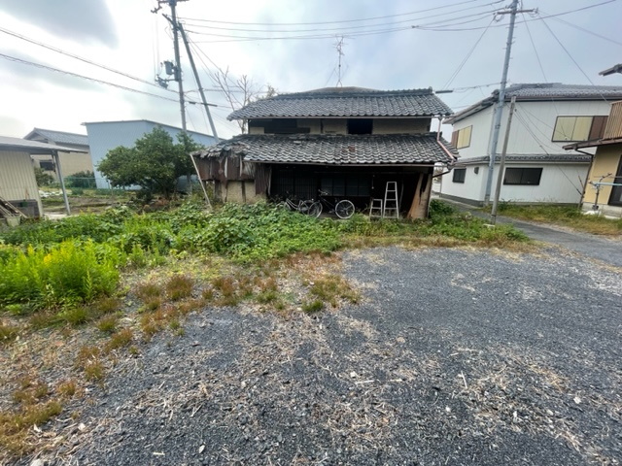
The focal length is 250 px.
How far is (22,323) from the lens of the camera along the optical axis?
114 inches

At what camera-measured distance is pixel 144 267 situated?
14.8 feet

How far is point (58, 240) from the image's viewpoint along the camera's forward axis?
541 centimetres

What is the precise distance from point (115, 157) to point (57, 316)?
1153 centimetres

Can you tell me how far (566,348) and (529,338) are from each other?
0.99ft

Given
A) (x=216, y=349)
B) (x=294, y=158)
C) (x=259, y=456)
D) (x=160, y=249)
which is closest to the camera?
(x=259, y=456)

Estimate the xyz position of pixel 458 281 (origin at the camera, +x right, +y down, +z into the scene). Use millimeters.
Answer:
(2506, 819, 4258)

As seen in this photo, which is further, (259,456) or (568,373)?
(568,373)

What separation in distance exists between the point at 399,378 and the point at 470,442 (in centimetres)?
61

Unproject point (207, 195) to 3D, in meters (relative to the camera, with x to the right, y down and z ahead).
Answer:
(-4.29, -1.55, 10.37)

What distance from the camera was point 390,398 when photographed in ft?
6.58

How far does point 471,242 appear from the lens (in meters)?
6.46

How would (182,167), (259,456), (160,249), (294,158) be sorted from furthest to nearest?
(182,167) → (294,158) → (160,249) → (259,456)

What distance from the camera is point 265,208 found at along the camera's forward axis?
873 centimetres

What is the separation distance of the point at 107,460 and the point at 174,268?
10.7ft

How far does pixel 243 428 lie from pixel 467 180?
54.5 ft

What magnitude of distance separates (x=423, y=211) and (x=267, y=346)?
798 centimetres

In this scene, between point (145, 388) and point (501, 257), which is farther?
point (501, 257)

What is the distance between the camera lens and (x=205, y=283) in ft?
13.1

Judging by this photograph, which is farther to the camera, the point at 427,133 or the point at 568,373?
the point at 427,133

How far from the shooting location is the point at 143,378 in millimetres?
2186

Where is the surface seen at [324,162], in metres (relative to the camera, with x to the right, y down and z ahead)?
(0.43, -2.33, 8.28)

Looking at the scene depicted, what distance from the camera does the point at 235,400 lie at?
6.49ft
